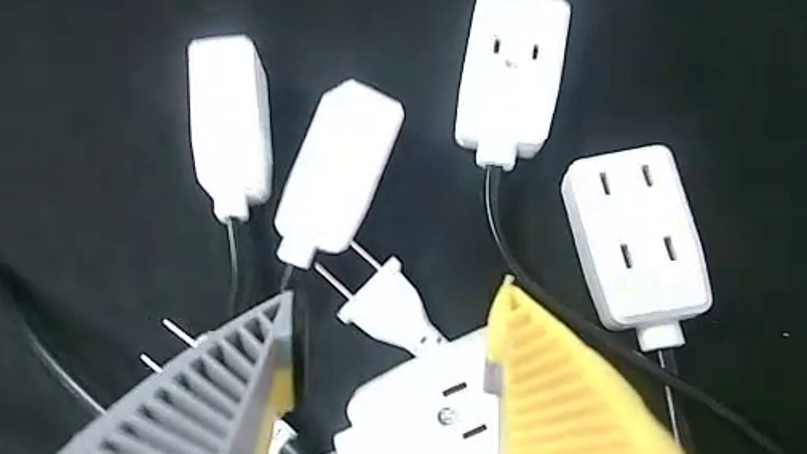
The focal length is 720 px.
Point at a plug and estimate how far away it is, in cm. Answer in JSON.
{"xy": [516, 47], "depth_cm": 21.5}
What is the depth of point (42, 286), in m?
0.23
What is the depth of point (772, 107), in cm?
21.9
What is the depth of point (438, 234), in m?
0.22
